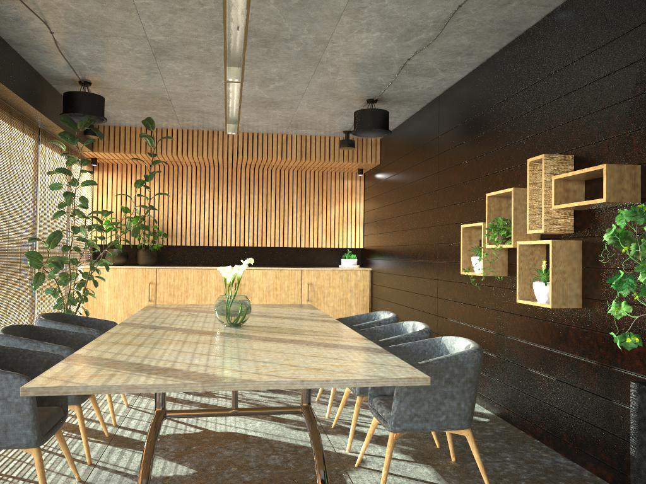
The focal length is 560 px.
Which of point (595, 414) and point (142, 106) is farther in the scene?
point (142, 106)

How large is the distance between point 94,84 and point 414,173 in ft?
13.9

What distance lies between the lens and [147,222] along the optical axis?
32.6 ft

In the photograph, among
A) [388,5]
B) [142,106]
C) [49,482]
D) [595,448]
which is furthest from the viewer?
[142,106]

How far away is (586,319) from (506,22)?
8.36ft

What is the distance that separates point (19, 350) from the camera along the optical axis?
360 cm

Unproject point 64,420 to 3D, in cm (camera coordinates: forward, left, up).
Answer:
(355, 164, -114)

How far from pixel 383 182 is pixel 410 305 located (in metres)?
2.38

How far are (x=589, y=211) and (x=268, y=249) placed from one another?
7144 mm

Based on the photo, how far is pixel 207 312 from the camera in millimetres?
5410

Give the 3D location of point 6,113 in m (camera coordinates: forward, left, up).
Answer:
(5.97, 3.38, 1.37)

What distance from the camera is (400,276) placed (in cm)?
832

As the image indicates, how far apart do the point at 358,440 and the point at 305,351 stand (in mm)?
1589

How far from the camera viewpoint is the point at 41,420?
328cm

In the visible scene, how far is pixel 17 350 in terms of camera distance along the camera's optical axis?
3600mm

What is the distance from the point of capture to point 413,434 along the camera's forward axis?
4.71 meters

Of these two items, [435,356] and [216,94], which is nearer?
[435,356]

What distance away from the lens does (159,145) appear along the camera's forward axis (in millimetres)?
8908

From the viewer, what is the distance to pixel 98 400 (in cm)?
566

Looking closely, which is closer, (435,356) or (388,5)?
(435,356)

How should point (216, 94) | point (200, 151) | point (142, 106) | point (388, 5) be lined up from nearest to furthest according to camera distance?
point (388, 5), point (216, 94), point (142, 106), point (200, 151)

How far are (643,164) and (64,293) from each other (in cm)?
758

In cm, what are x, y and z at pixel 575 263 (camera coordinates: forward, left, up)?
(405, -183, -15)
